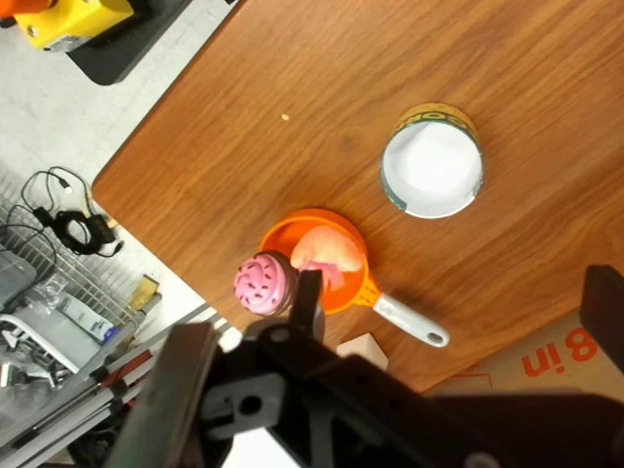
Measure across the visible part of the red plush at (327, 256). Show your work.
True span ≈ 4.4 cm
Opposite edges: (300, 238), (351, 272)
Span in pixels = √((351 - 300)² + (272 - 238)²) = 61 px
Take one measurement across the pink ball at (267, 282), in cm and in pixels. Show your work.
True span ≈ 4.4 cm
Opposite edges: (241, 304), (290, 265)
Span in pixels = √((290 - 241)² + (304 - 265)²) = 63 px
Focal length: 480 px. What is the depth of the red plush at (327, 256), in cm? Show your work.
Distance = focal length × true span / span in pixels = 480 × 4.4 / 61 = 34.6 cm
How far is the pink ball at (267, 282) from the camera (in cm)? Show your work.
Distance = focal length × true span / span in pixels = 480 × 4.4 / 63 = 33.5 cm
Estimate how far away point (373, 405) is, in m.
0.082
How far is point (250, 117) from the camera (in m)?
0.360
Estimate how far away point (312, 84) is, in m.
0.341
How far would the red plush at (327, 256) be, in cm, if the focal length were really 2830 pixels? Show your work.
Distance = focal length × true span / span in pixels = 2830 × 4.4 / 61 = 204.1 cm
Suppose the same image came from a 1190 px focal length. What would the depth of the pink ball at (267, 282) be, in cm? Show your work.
Distance = focal length × true span / span in pixels = 1190 × 4.4 / 63 = 83.1 cm
